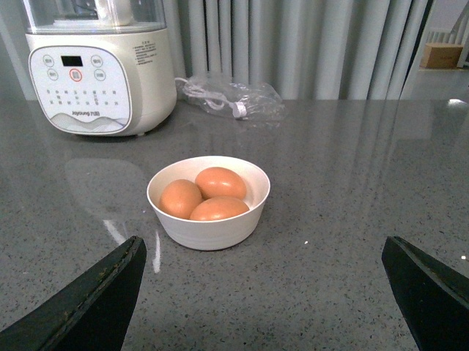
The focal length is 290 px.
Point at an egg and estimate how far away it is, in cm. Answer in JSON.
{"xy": [215, 180], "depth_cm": 30.8}
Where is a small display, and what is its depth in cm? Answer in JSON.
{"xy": [70, 61], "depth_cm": 41.5}
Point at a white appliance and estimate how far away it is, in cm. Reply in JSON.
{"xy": [101, 66], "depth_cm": 41.5}
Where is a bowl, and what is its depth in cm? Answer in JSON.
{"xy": [206, 235], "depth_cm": 25.0}
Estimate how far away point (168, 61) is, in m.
0.521
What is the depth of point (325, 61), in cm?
67.9
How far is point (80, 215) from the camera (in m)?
0.323
